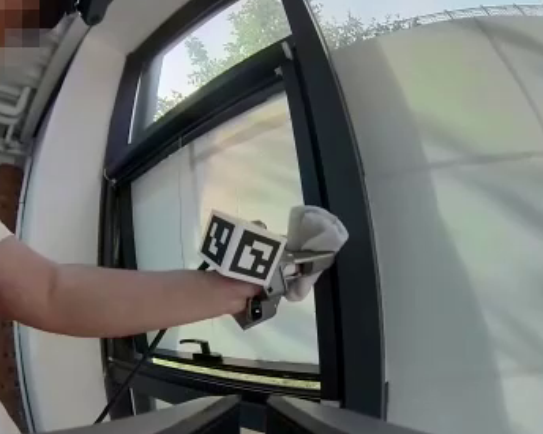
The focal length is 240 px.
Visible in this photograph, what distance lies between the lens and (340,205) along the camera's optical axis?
1.286ft

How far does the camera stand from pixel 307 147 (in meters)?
0.455

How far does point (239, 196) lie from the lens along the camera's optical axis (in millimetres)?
640

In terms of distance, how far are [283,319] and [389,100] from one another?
1.774 ft

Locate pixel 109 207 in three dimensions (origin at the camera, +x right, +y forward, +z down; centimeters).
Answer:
(-61.6, 82.4, -6.4)

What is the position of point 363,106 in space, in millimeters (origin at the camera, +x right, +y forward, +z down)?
(195, 503, -243)

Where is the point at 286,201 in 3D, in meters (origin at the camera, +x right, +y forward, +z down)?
(0.035, 0.570, -0.038)

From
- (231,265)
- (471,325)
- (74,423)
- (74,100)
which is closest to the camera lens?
(231,265)

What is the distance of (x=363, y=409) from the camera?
0.281 m

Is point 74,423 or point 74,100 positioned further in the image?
point 74,100

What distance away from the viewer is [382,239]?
1.396 ft

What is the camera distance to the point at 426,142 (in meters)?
0.430

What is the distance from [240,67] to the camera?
1.984 feet

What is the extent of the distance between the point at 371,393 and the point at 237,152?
63.4 centimetres

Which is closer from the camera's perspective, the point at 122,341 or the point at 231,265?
the point at 231,265

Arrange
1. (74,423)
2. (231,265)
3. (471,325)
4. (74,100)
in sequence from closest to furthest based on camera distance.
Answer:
(231,265) < (471,325) < (74,423) < (74,100)

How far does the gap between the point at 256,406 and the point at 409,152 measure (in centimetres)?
57.6

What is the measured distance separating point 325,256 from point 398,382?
0.949 ft

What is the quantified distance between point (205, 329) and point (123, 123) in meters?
1.012

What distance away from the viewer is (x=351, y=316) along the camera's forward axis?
1.103 ft

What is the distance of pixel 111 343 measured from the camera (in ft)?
2.131

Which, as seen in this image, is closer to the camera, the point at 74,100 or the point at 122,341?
the point at 122,341

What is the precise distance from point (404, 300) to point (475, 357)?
0.169 meters
